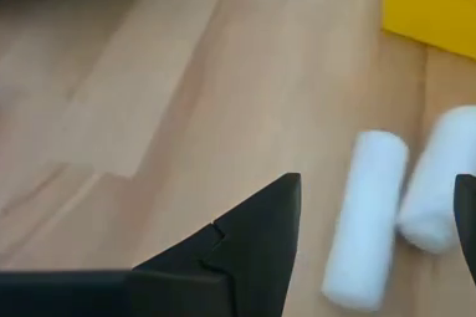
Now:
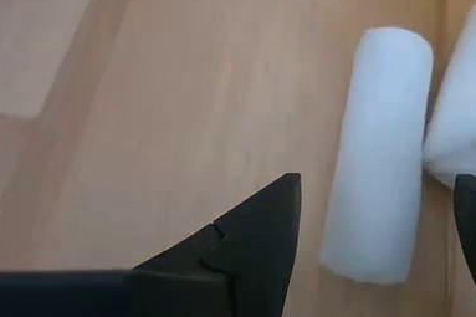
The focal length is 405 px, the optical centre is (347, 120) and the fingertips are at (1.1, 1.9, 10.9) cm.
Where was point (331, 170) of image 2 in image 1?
[333, 228]
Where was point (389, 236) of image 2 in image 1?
[370, 276]
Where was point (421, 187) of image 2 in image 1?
[394, 242]
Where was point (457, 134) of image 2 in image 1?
[420, 207]
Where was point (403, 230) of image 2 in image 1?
[380, 272]
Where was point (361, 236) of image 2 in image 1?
[350, 274]
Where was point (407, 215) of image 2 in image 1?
[383, 262]
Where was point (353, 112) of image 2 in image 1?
[349, 188]
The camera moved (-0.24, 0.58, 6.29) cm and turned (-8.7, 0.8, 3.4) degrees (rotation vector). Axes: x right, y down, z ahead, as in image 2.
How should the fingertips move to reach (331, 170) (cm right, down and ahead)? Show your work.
Match in image 1: (333, 228)
Lens distortion: small
Corrected for the turn = (333, 228) rotated by (8.7, -0.8, -3.4) degrees = (332, 165)
Disparity in y = 165 − 170 = -5 px, too small to triangulate
Depth by eye ≈ 13.8 cm
Right of the camera = (x − centre x) × depth ÷ focal length = (331 − 347) × 13.8 ÷ 405 = -0.5 cm
Down from the camera = (y − centre y) × depth ÷ focal length = (170 − 120) × 13.8 ÷ 405 = 1.7 cm
Offset = (right, down, depth) − fingertips = (-0.5, 1.7, 13.8) − (1.1, 1.9, 10.9) = (-1.6, -0.2, 2.9) cm
Is that point where the fingertips would close? no
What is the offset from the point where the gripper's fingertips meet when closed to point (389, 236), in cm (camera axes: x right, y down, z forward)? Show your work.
Match in image 1: (370, 276)
Lens distortion: small
Corrected for the turn = (370, 276) rotated by (8.7, -0.8, -3.4) degrees = (370, 207)
Disparity in y = 207 − 236 = -29 px
Pixels from centre = 207 − 120 = 87 px
Depth = (focal length × move down − pixels from centre × move ahead) ÷ disparity = (405 × 0.58 − 87 × 6.29) ÷ (-29) = (234.9 − 547.23) ÷ (-29) = -312.33 ÷ (-29) = 10.8 cm
Right of the camera = (x − centre x) × depth ÷ focal length = (389 − 347) × 10.8 ÷ 405 = 1.1 cm
Down from the camera = (y − centre y) × depth ÷ focal length = (236 − 120) × 10.8 ÷ 405 = 3.1 cm
Offset = (right, down, depth) − fingertips = (1.1, 3.1, 10.8) − (1.1, 1.9, 10.9) = (0.0, 1.2, -0.1) cm
Is that point where the fingertips would close? maybe
